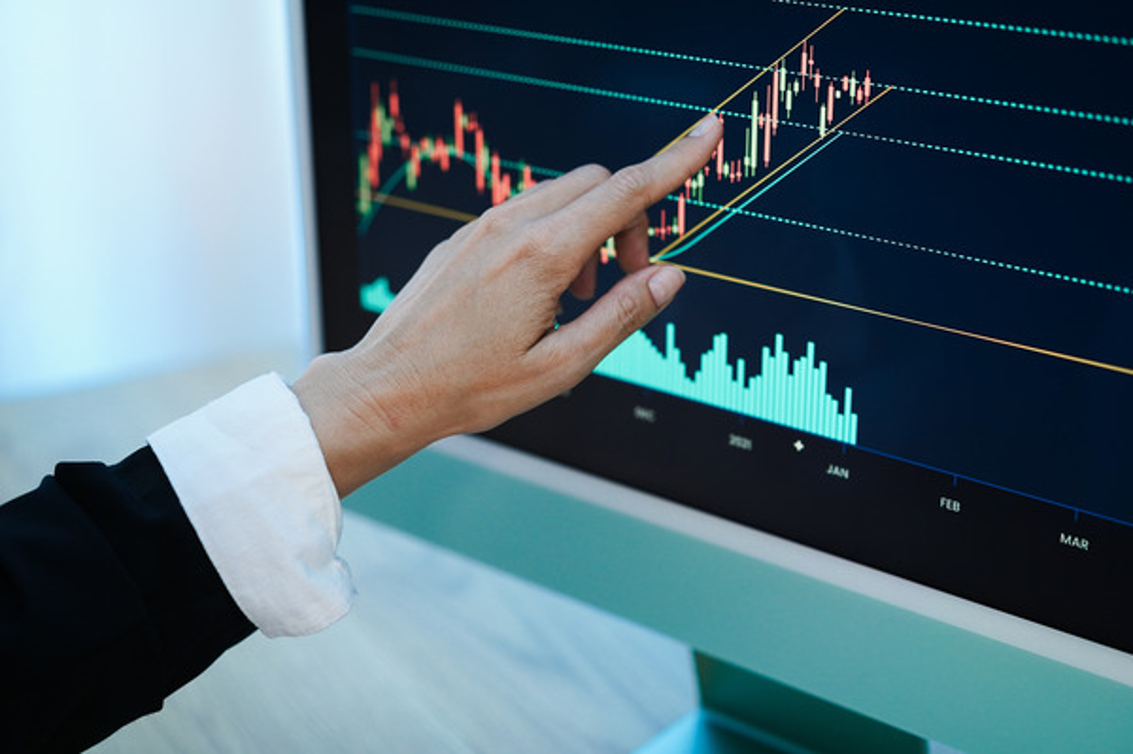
how far pixel <316, 16> from the white shirt cuff @ <261, 505>
In cm, please.
roughly 28.3 cm
How far away from the viewer does the white shirt cuff sit? In cm, please.
roughly 73.5 cm
For my depth test, please say which of pixel <952, 80> and pixel <316, 16> is the farther object.
pixel <316, 16>
What distance separates pixel <835, 641> from the camera? In cm, please.
roughly 79.1 cm
Say the depth of pixel <928, 607>. In cm, please.
roughly 76.5 cm
